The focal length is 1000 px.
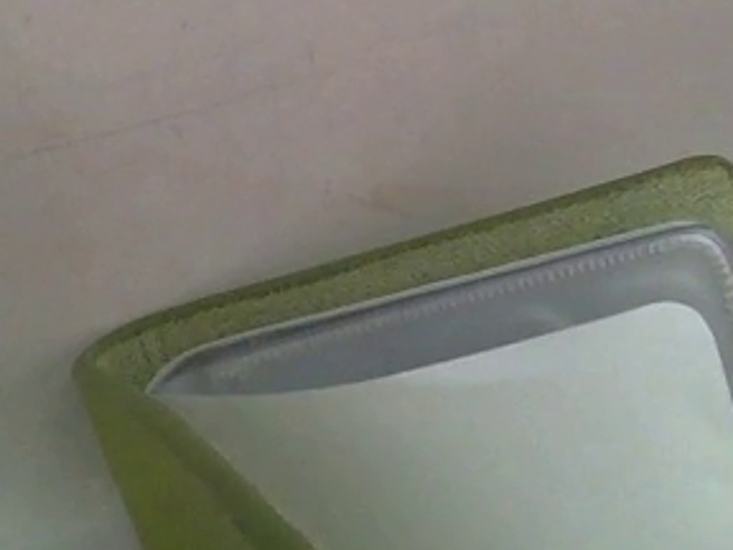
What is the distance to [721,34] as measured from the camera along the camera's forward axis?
0.510 ft

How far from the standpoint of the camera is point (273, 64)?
128 mm

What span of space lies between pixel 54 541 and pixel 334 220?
5.4 centimetres

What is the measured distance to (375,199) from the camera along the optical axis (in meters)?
0.136

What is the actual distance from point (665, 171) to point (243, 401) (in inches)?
2.85

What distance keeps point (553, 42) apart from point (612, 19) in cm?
1.1

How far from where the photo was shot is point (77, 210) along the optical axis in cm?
12.1

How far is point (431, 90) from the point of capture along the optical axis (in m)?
0.137

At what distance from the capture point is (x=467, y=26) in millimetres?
138

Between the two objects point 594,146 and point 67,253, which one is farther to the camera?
point 594,146

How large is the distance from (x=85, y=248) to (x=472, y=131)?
0.182ft

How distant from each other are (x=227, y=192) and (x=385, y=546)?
5.2 centimetres

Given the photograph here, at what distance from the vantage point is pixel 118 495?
12.6 cm

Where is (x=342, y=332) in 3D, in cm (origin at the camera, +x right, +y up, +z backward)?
(-0.3, -0.7, -13.3)

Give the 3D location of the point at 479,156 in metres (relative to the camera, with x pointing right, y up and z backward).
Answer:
(0.016, 0.017, -0.141)

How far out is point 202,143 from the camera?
0.413ft

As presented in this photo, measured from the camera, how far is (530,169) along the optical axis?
145 millimetres

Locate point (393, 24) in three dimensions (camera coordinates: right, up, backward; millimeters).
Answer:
(4, 34, -134)

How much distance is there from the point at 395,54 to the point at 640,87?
0.040m
